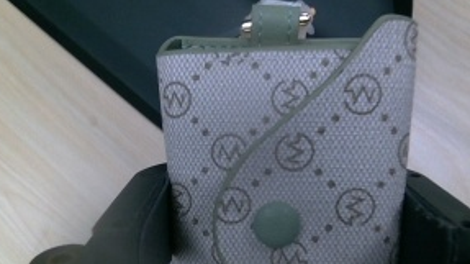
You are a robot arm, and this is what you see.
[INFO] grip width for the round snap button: 1 cm
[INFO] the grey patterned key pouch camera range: 7 cm
